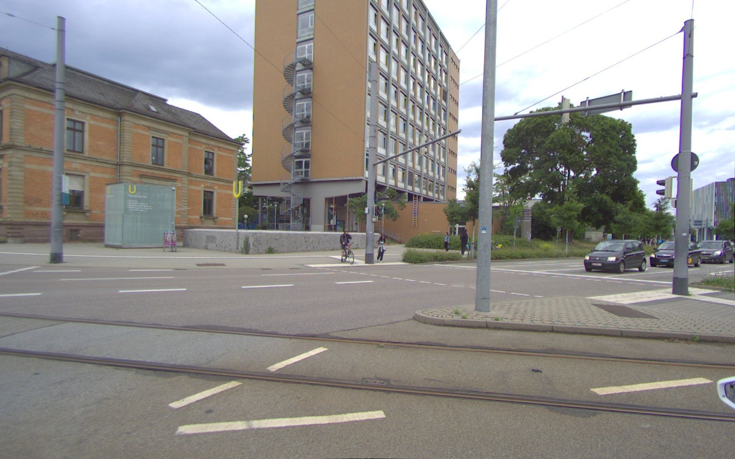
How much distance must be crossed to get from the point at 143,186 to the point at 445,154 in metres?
60.4

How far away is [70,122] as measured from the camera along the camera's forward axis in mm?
29523

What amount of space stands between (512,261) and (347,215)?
3031 centimetres

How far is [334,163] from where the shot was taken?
46854 millimetres

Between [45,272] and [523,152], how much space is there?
59.2 meters

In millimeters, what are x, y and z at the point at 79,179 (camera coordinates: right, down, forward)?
(-23119, -3992, 29996)

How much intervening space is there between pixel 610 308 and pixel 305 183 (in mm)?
44637

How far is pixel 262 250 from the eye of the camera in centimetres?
2360

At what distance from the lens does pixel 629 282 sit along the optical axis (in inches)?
495

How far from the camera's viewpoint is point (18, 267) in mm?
12713

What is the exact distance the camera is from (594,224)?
5412cm

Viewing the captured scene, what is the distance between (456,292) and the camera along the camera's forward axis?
9.70 m

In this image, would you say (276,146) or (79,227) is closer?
(79,227)

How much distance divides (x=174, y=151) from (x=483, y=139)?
36.4 m

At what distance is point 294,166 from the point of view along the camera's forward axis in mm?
49889

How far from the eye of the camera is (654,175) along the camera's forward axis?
1051 centimetres

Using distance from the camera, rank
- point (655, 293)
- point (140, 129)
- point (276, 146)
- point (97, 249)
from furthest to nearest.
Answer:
point (276, 146) > point (140, 129) > point (97, 249) > point (655, 293)

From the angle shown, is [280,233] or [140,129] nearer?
[280,233]

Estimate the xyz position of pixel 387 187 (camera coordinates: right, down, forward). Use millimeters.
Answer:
(2023, -5105, 44673)

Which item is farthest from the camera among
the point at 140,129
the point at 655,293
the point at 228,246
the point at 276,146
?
the point at 276,146

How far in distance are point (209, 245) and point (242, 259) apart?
774 centimetres

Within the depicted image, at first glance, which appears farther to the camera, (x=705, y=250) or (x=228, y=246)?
(x=705, y=250)

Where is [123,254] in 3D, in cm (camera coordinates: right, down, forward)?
(-1194, 106, 1827)
